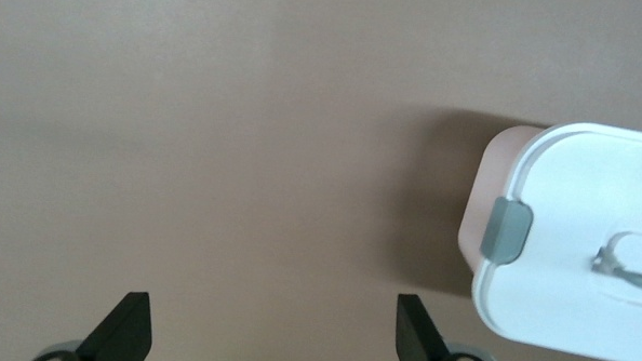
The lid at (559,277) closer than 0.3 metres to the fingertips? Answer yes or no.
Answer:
no
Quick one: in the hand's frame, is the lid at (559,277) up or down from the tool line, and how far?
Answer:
0.081 metres down
